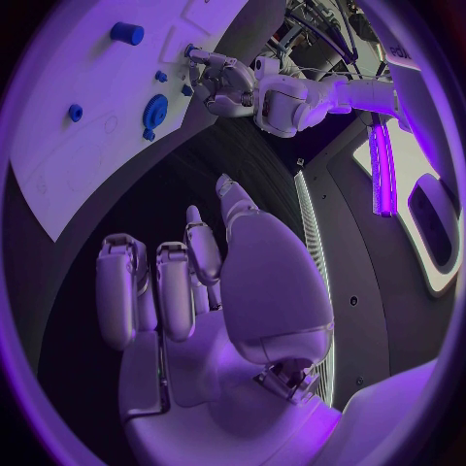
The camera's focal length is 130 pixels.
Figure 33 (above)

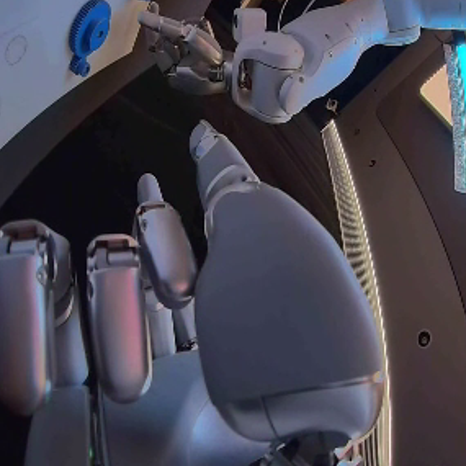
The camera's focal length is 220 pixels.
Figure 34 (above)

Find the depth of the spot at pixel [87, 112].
0.3 meters
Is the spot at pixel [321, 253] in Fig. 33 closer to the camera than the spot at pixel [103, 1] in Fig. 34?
no
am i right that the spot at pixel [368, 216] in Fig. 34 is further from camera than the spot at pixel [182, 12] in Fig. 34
yes
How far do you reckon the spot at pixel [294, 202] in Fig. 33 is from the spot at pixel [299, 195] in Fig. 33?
0.4 meters
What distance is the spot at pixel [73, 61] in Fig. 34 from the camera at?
0.2 meters
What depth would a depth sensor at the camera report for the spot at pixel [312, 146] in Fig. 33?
2.2 meters
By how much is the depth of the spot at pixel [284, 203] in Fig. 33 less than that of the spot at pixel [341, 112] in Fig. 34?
1.0 meters
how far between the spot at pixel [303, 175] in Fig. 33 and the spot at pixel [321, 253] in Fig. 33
1.6 meters
